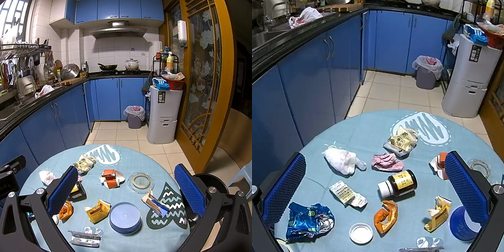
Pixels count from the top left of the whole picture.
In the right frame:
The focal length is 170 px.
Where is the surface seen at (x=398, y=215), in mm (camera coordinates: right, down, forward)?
(40, 172, 290)

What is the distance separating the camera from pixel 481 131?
1294 mm

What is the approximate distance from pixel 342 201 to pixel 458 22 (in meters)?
1.742

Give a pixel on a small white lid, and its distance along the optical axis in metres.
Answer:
(361, 233), 0.259 metres

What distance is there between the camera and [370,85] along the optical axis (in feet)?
5.639

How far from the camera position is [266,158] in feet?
1.377

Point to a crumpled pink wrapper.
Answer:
(386,161)

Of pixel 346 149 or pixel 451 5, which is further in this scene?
pixel 451 5

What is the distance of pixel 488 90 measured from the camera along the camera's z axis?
1267mm

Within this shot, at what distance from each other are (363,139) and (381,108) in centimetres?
104.5

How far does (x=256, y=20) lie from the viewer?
2.155 ft

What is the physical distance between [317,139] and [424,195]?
0.286 metres

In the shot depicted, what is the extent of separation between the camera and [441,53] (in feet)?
5.315

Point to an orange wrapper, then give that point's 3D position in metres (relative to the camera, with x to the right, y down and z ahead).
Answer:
(386, 216), at (0.017, 0.172, 0.288)

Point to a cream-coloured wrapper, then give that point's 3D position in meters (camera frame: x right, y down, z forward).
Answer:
[402,142], at (0.057, 0.039, 0.399)

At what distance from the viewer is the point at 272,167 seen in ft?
1.482

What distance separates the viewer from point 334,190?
0.974 ft

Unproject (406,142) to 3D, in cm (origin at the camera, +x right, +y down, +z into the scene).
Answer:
(6.7, 4.0, 39.9)

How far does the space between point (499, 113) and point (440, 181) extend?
1162 mm

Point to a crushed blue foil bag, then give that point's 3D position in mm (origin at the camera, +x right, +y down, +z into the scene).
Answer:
[308, 220], at (-118, 167, 243)

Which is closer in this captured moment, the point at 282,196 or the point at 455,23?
the point at 282,196

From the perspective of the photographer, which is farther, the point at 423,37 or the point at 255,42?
the point at 423,37

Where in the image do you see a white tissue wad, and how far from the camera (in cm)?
(342, 159), 33.8 cm
